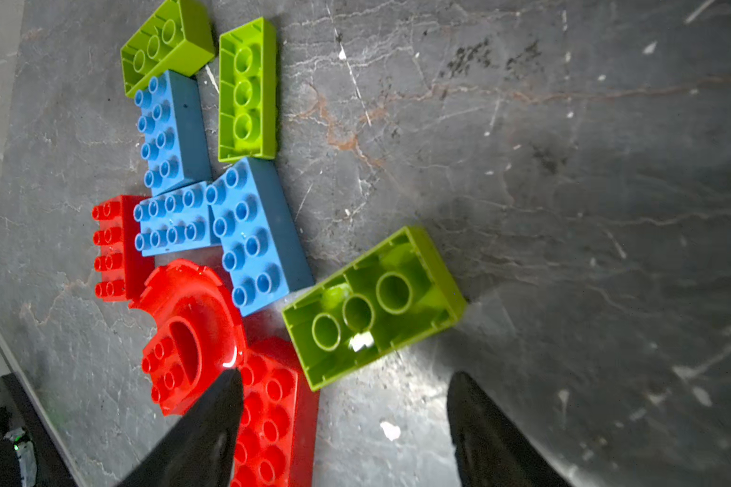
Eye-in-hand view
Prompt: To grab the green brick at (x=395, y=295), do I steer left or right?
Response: right

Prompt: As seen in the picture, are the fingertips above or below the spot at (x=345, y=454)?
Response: above

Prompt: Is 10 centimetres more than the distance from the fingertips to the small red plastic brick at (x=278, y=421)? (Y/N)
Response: Y

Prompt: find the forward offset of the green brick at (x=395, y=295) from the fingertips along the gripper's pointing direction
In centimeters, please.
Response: 2.5

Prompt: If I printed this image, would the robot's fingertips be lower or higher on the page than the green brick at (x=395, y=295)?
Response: lower

